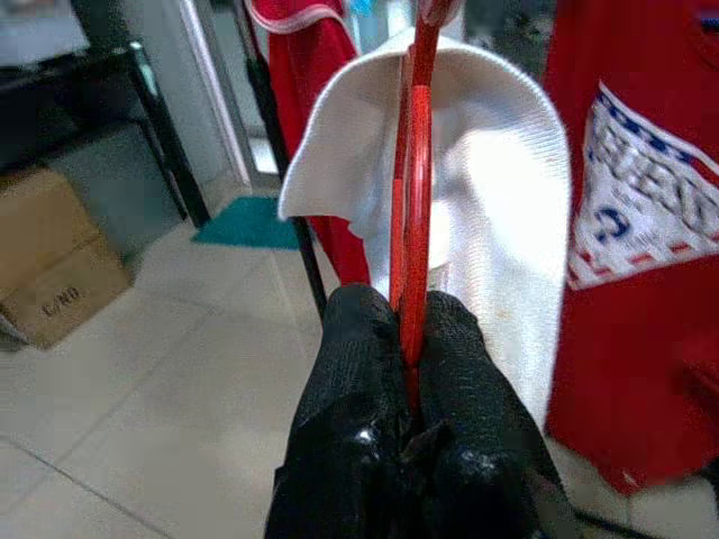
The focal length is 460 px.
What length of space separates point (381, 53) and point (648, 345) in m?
0.494

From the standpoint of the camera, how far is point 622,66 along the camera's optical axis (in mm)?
412

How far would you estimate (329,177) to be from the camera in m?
0.151

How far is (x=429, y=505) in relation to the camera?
0.062 m

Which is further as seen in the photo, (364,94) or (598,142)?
(598,142)

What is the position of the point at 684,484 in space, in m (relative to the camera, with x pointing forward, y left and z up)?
(0.817, -0.595, -0.401)

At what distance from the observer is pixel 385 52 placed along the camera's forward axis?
0.380 ft

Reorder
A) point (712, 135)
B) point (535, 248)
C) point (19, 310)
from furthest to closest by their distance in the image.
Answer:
point (19, 310) > point (712, 135) > point (535, 248)

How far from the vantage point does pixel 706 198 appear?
37.3cm

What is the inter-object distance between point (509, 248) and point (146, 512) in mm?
997

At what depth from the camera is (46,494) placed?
939mm

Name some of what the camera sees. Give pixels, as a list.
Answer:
- red hanger (416, 167)

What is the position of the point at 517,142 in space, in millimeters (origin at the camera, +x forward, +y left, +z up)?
(115, -41, 31)

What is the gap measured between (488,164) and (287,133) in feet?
1.609

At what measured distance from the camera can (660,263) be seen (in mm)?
432

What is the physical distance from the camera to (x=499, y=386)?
0.209 feet

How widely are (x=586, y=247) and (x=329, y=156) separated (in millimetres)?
444

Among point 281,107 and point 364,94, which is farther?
point 281,107
